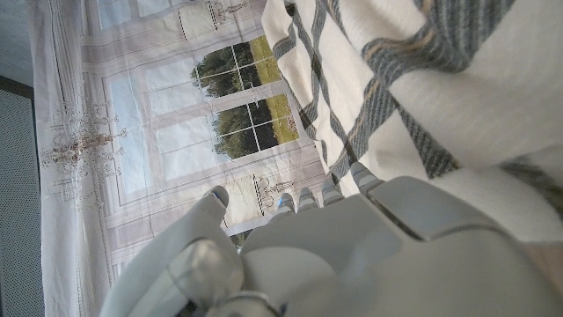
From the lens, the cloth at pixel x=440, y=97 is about 9.4 centimetres away.
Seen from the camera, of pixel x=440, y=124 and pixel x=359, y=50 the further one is pixel x=359, y=50.
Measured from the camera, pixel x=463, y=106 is 8.5 centimetres away.
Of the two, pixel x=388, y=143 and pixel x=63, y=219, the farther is pixel x=63, y=219.
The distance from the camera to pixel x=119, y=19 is 67.0 centimetres.
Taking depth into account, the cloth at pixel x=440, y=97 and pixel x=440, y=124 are 1.2 centimetres apart.
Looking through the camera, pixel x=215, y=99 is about 61.3 centimetres away.
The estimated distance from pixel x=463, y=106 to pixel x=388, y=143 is 10.6 centimetres.
